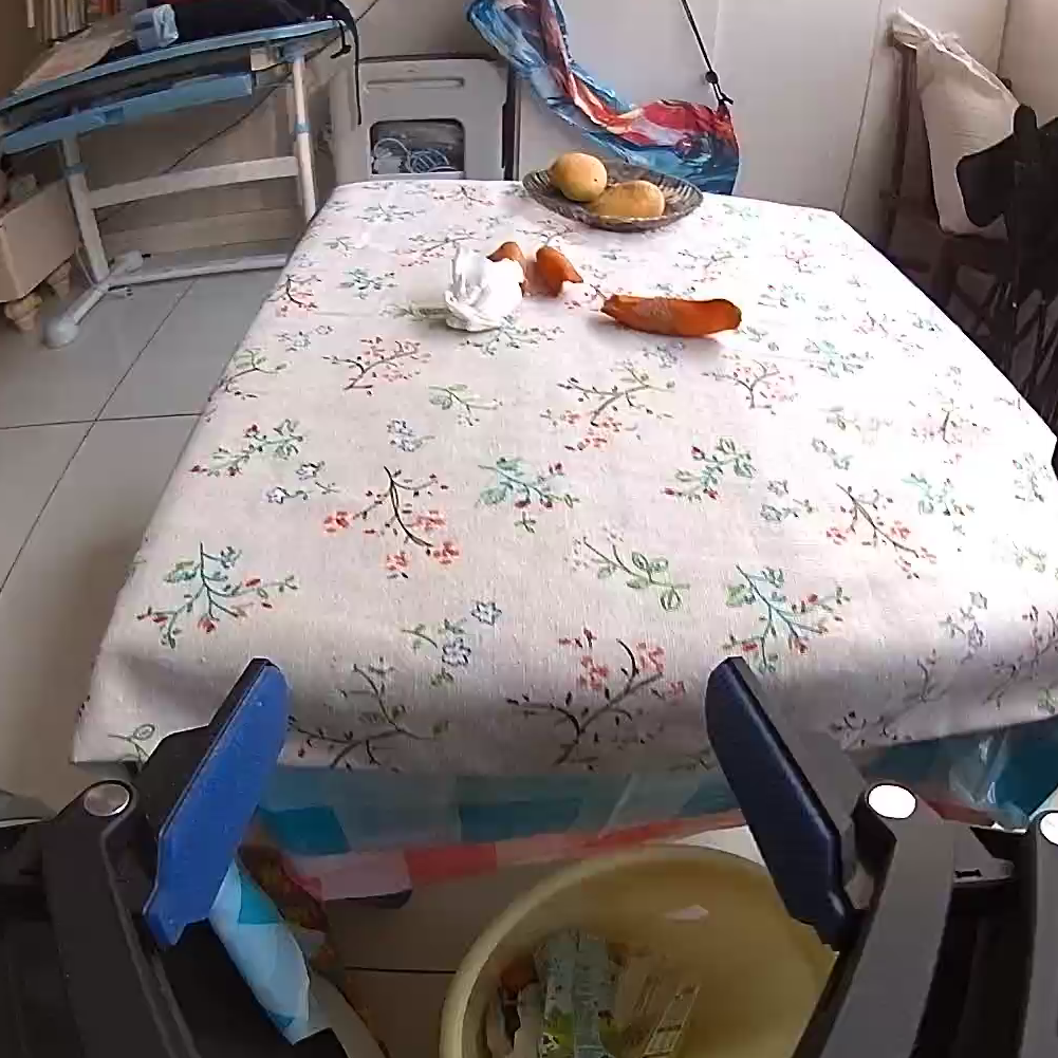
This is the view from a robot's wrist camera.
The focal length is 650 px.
After exchanging the two side halves of this picture, would the right half contain the part of the yellow bin near (705, 909)? -> no
If this photo were flipped horizontally, which side would the yellow bin near (705, 909) be on, left or right? -> left
